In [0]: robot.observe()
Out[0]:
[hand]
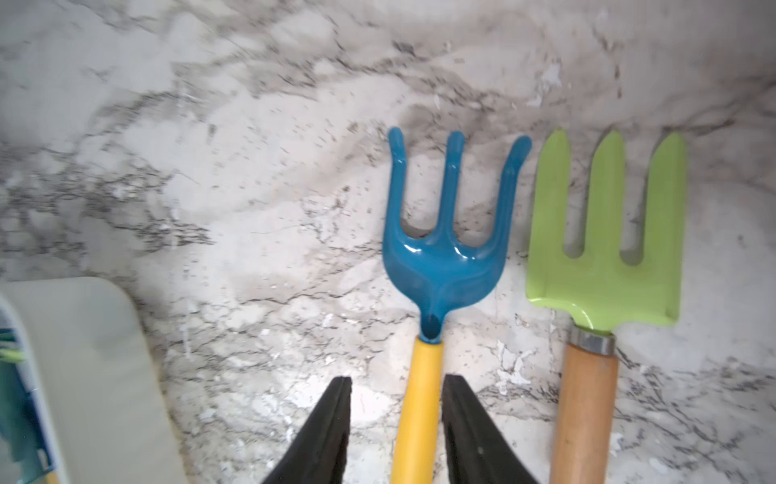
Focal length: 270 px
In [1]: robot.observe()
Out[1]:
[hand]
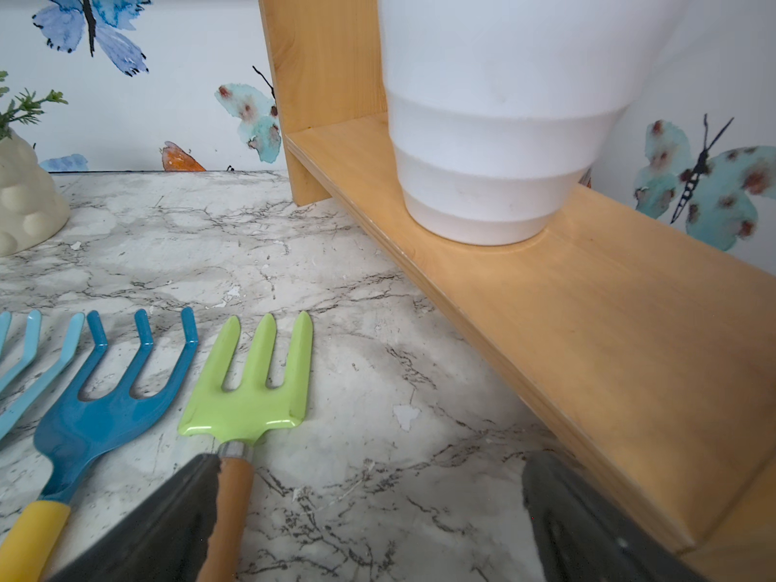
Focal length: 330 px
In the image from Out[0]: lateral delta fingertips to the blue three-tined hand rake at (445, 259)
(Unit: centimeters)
3.2 centimetres right
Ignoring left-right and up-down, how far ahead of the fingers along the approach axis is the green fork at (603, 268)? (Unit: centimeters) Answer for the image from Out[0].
about 5.6 centimetres
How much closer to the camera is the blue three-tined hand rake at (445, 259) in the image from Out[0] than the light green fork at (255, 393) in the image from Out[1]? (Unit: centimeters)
3.9 centimetres
